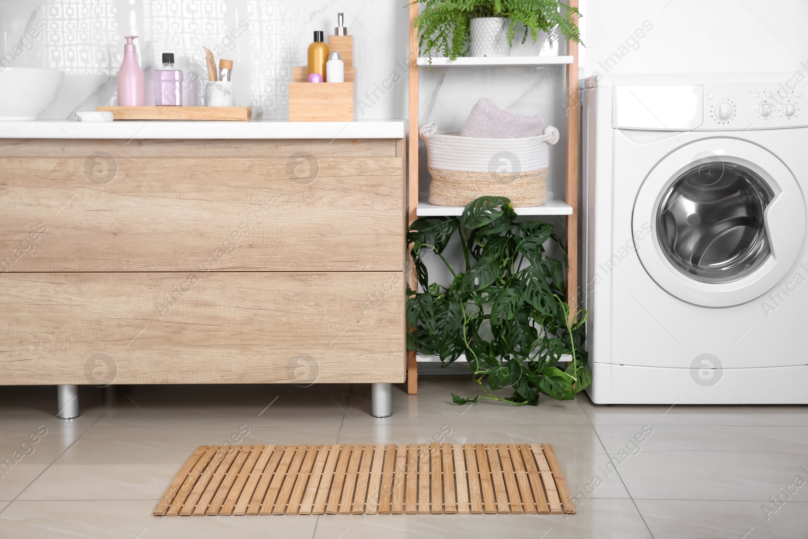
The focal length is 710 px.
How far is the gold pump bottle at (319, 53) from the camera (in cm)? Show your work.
Opposite edges: (321, 30), (315, 73)
True size ~ 12.0 cm
Size in the image = sqrt((321 - 315)**2 + (73 - 30)**2) = 43 px
Distance from the camera = focal length * true size / size in the image = 710 * 12.0 / 43 = 198.1 cm
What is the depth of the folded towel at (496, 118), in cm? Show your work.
Opposite edges: (466, 119), (544, 126)
True size ~ 20.9 cm
Size in the image = sqrt((544 - 466)**2 + (126 - 119)**2) = 78 px
Distance from the camera = focal length * true size / size in the image = 710 * 20.9 / 78 = 190.2 cm
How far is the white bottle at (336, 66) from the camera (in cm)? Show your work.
Opposite edges: (335, 51), (335, 82)
True size ~ 8.4 cm
Size in the image = 82 - 51 = 31 px
Distance from the camera = focal length * true size / size in the image = 710 * 8.4 / 31 = 192.4 cm
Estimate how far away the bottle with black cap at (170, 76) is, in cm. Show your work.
Opposite edges: (169, 52), (168, 105)
True size ~ 15.1 cm
Size in the image = sqrt((169 - 168)**2 + (105 - 52)**2) = 53 px
Distance from the camera = focal length * true size / size in the image = 710 * 15.1 / 53 = 202.3 cm
